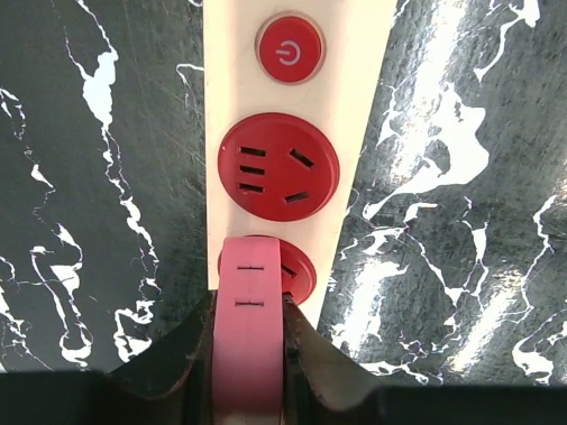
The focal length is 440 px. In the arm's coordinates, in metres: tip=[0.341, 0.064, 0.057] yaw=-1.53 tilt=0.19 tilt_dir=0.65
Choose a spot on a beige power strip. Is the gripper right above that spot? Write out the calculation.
Beige power strip: at (349, 5)
Spot straight below the gripper: (252, 301)
Error right in the image ≈ 0.021 m
Error up in the image ≈ 0.089 m
Image right, in the arm's axes = (cos(yaw), sin(yaw)) = (cos(-1.53), sin(-1.53)) = (0.041, -0.999)
Image up, in the arm's axes = (-sin(yaw), cos(yaw)) = (0.999, 0.041)
Move = error right * image right + error up * image up = 0.021 * (0.041, -0.999) + 0.089 * (0.999, 0.041) = (0.090, -0.017) m
Target = tip + move = (0.341, 0.064) + (0.090, -0.017) = (0.431, 0.047) m
Distance to move = sqrt(0.090^2 + (-0.017)^2) = 0.092 m
Lined up (within 0.02 m)? 0.092 >= 0.02, so no
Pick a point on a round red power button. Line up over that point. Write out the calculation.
Round red power button: at (290, 42)
Spot straight below the gripper: (252, 301)
Error right in the image ≈ 0.007 m
Error up in the image ≈ 0.081 m
Image right, in the arm's axes = (cos(yaw), sin(yaw)) = (cos(-1.53), sin(-1.53)) = (0.041, -0.999)
Image up, in the arm's axes = (-sin(yaw), cos(yaw)) = (0.999, 0.041)
Move = error right * image right + error up * image up = 0.007 * (0.041, -0.999) + 0.081 * (0.999, 0.041) = (0.081, -0.004) m
Target = tip + move = (0.341, 0.064) + (0.081, -0.004) = (0.422, 0.060) m
Distance to move = sqrt(0.081^2 + (-0.004)^2) = 0.081 m
Lined up before moving (within 0.02 m)? 0.081 >= 0.02, so no
